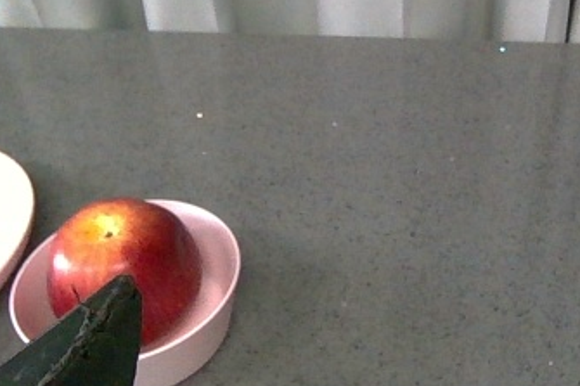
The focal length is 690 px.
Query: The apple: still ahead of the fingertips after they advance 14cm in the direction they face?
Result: yes
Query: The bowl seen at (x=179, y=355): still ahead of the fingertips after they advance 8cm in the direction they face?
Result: yes
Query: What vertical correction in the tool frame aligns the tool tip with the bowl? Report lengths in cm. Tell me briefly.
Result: A correction of 19.9cm down.
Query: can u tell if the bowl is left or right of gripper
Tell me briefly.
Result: From what I can see, left.
